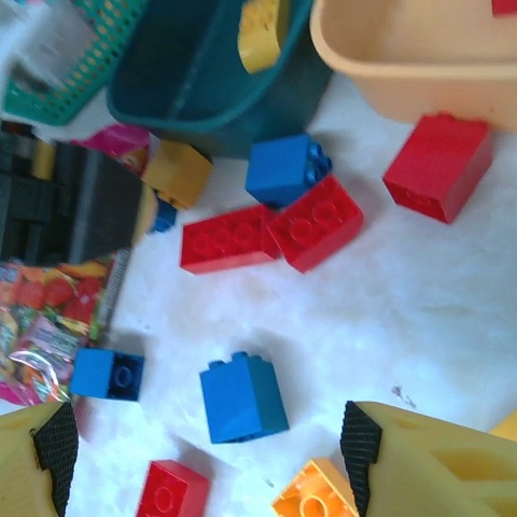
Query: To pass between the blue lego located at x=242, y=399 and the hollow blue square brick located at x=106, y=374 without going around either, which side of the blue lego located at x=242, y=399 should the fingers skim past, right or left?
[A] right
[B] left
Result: B
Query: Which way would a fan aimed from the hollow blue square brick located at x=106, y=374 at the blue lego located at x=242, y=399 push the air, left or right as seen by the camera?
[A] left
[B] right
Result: B
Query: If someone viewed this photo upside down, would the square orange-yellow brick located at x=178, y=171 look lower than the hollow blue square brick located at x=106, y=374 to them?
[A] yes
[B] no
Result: A
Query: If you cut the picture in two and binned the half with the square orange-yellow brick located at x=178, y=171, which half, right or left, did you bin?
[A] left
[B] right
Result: A
